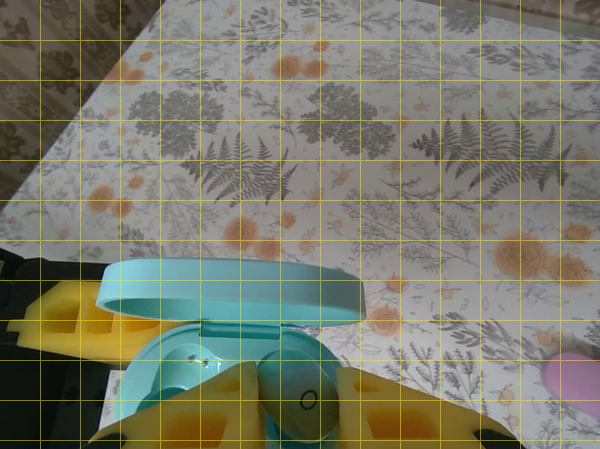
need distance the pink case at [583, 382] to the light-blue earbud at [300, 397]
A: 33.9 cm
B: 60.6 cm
A

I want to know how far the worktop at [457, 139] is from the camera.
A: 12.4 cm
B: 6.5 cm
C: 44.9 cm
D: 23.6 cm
C

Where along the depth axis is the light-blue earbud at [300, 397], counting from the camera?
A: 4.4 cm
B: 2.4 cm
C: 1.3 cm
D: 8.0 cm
D

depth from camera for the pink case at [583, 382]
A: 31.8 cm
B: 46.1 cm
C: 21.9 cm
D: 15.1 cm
A

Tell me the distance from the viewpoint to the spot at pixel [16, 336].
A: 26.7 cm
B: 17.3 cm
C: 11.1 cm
C

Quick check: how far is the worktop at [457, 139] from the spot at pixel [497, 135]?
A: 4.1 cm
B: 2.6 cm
A

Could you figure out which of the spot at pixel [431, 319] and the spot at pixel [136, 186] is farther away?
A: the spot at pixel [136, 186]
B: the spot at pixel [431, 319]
A

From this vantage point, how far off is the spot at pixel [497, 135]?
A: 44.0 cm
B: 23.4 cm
A

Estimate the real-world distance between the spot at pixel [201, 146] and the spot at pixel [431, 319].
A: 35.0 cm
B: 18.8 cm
A

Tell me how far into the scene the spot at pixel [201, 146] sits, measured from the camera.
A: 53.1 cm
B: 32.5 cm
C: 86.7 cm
A

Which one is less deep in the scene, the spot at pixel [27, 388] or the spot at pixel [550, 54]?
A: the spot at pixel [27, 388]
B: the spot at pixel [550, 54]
A

